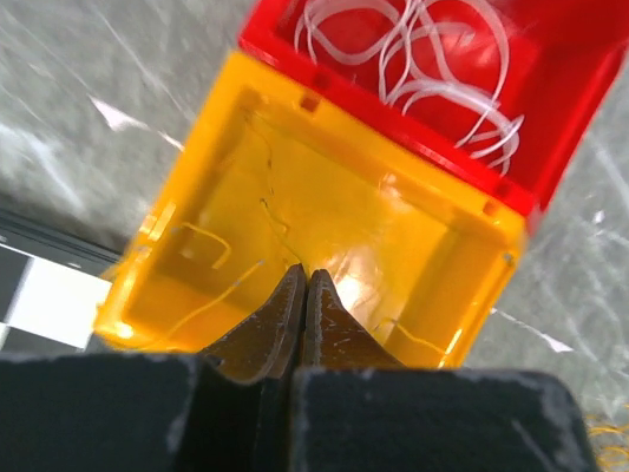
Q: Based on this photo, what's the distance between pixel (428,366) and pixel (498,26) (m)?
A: 0.197
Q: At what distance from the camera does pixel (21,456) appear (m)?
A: 0.031
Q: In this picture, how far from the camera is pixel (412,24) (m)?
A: 0.250
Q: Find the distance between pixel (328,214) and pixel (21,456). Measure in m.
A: 0.234
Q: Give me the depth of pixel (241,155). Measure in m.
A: 0.249
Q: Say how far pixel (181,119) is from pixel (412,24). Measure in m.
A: 0.137
